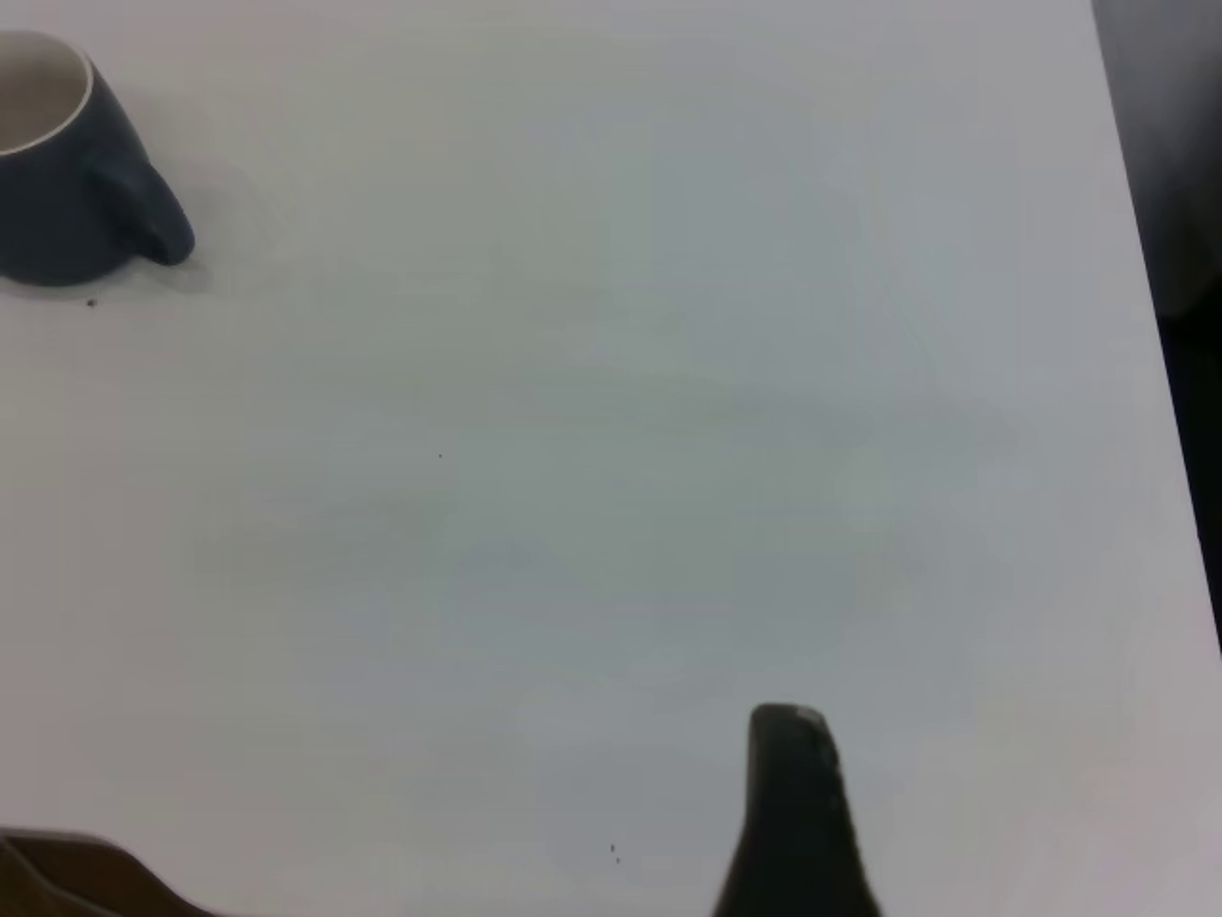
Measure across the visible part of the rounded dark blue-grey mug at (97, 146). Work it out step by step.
Actual size ≈ 9.5 cm
Endpoints: (97, 69), (97, 277)
Size in the image = 277 - 69 = 208 px
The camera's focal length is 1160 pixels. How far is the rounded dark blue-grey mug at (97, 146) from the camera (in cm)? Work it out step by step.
Distance from the camera = focal length · actual size / size in the image = 1160 · 9.5 / 208 = 53.0 cm
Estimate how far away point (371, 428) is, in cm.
52.4
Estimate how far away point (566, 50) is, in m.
0.636
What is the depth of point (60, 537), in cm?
49.4
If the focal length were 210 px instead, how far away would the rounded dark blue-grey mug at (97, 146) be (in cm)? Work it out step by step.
Distance from the camera = focal length · actual size / size in the image = 210 · 9.5 / 208 = 9.6 cm
